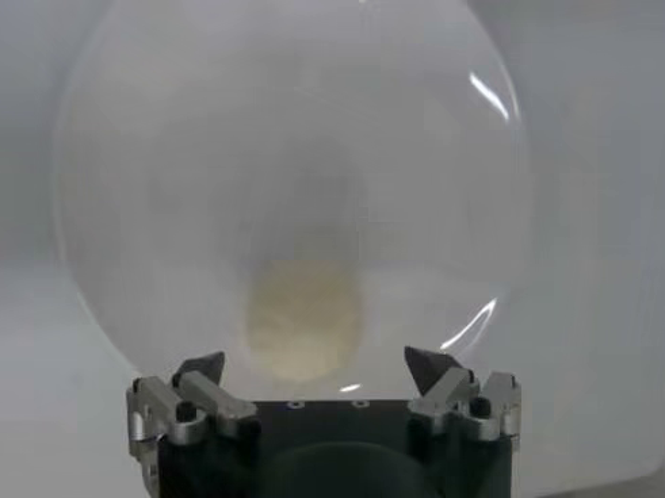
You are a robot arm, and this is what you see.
**Question:** Estimate the camera's range to the white plate near x=159, y=163. Use centimeters.
**Answer:** 26.5

**Question:** Please give distance of the white plate near x=159, y=163 from the spot at pixel x=547, y=217. Use centimeters.
**Answer:** 29.8

**Question:** From the camera, how far is the spot at pixel x=318, y=340 in centimeters?
**Answer:** 31.3

**Question:** What's the z-distance of the spot at pixel x=633, y=288 from the camera in centimeters?
**Answer:** 40.9

**Question:** Going by depth from the camera, is the spot at pixel x=355, y=324 the nearer one relative to the spot at pixel x=34, y=292? Yes or no?
**Answer:** no

**Question:** Is the spot at pixel x=96, y=196 more distant from the camera than 40 cm? Yes or no?
**Answer:** no

